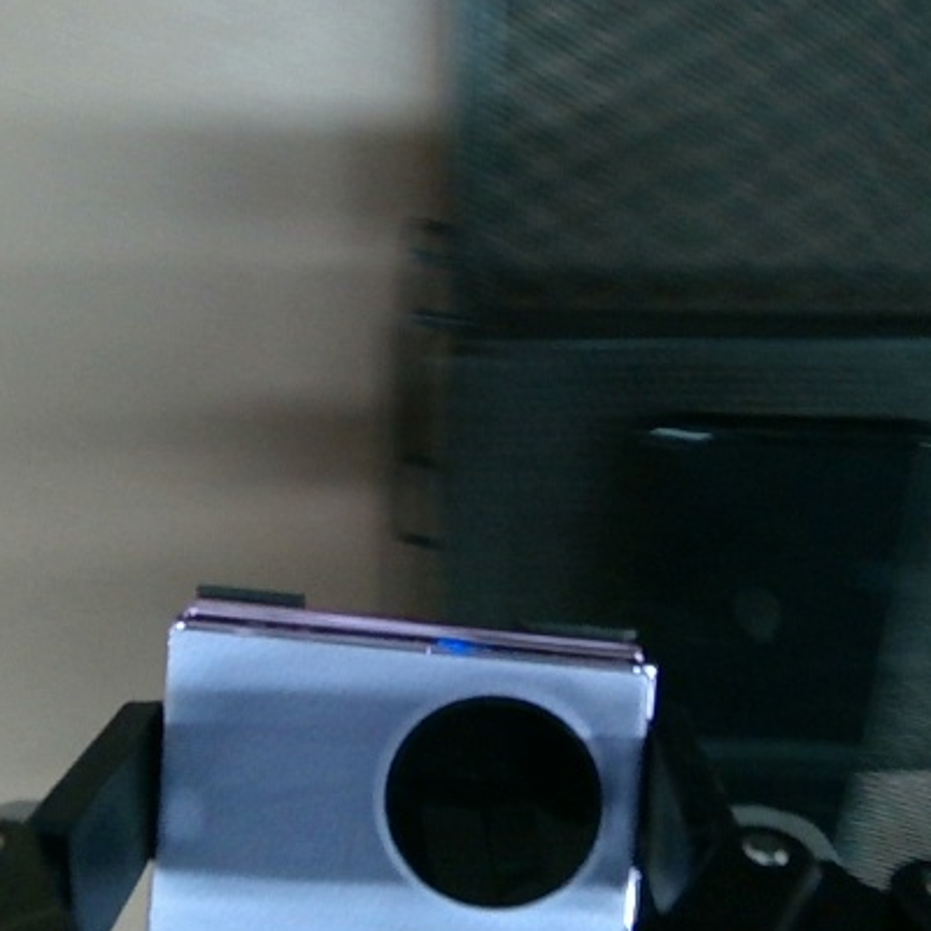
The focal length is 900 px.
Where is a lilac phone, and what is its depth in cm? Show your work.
Location: (413, 794)
Opposite edges: (162, 778), (636, 810)
Apparent span = √((636 − 162)² + (810 − 778)²) = 475 px
True span ≈ 7.3 cm
Depth = focal length × true span ÷ apparent span = 900 × 7.3 ÷ 475 = 13.8 cm
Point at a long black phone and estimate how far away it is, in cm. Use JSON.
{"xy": [780, 566], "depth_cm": 23.0}
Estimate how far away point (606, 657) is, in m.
0.139
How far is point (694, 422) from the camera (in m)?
0.215
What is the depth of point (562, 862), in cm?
13.7
